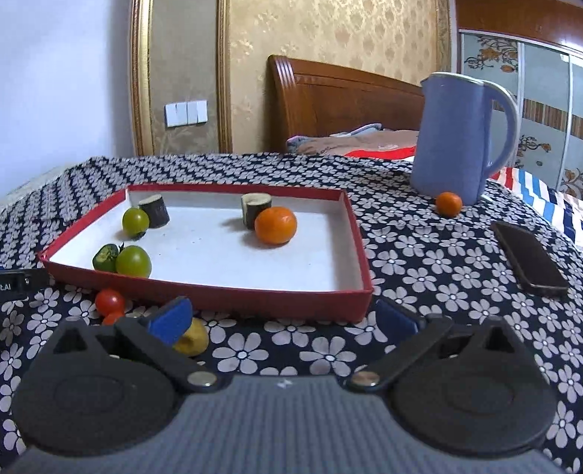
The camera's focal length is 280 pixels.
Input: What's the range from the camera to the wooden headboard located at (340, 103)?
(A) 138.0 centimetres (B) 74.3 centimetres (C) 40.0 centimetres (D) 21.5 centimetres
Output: A
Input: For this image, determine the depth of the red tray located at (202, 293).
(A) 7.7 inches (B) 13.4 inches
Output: A
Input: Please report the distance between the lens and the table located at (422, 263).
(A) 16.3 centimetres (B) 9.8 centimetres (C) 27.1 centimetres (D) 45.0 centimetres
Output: C
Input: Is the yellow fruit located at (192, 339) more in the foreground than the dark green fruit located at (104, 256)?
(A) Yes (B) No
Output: A
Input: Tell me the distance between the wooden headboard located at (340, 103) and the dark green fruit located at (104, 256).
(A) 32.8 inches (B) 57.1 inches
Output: B
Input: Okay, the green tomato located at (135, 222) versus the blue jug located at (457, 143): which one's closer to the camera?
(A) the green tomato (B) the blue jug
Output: A
